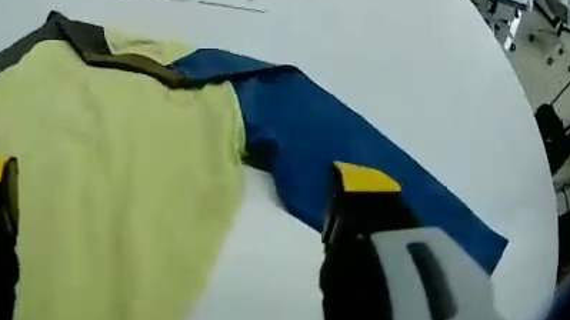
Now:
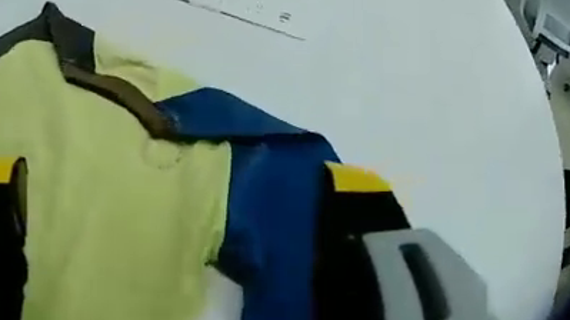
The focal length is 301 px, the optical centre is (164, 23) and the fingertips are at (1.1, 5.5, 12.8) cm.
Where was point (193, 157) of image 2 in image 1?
[206, 95]
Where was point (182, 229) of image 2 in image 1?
[213, 141]
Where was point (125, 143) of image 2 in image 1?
[149, 96]
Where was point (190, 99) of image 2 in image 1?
[192, 58]
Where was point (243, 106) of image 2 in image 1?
[233, 56]
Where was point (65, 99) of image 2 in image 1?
[89, 78]
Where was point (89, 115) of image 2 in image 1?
[113, 84]
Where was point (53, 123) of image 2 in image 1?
[85, 96]
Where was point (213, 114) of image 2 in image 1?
[213, 64]
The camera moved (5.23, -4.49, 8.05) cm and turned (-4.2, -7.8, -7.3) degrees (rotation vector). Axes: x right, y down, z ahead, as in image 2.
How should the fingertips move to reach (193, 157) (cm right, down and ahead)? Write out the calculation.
Same point in image 1: (206, 95)
Lens distortion: too large to triangulate
Estimated depth ~ 21.3 cm
Right of the camera ~ 2.2 cm
Down from the camera ~ 10.3 cm
From the fingertips = (right, down, depth) - fingertips = (2.2, 10.3, 21.3) - (1.1, 5.5, 12.8) = (1.1, 4.8, 8.5) cm
Between the fingers? no
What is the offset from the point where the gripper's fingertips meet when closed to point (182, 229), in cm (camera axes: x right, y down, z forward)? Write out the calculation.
Same point in image 1: (213, 141)
Lens distortion: too large to triangulate
Estimated depth ~ 16.5 cm
Right of the camera ~ 1.1 cm
Down from the camera ~ 13.6 cm
From the fingertips = (right, down, depth) - fingertips = (1.1, 13.6, 16.5) - (1.1, 5.5, 12.8) = (0.0, 8.1, 3.7) cm
Between the fingers? no
